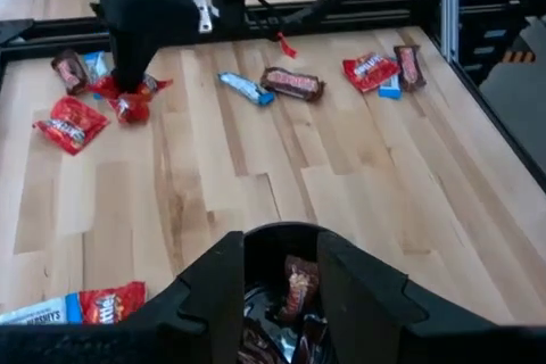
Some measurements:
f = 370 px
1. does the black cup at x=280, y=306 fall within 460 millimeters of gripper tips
yes
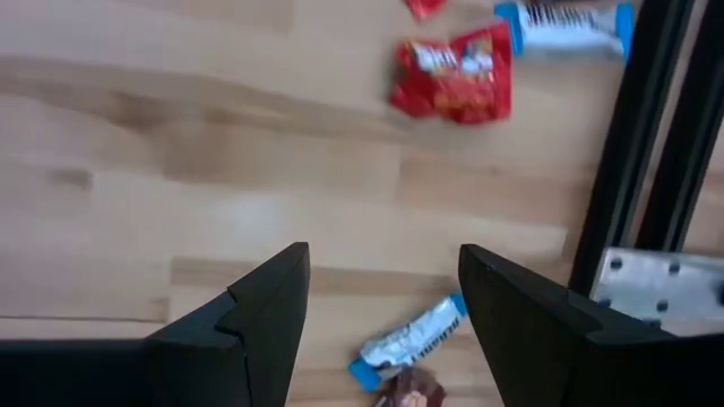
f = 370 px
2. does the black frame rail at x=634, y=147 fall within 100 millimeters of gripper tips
no
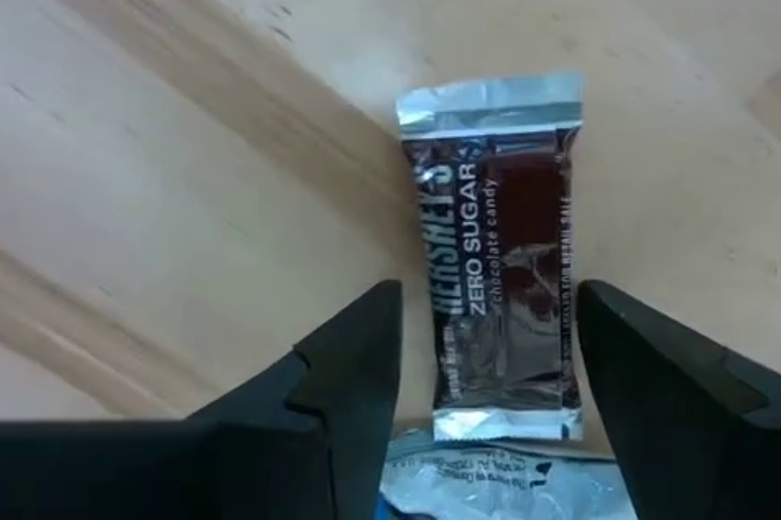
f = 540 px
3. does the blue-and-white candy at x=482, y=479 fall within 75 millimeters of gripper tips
yes
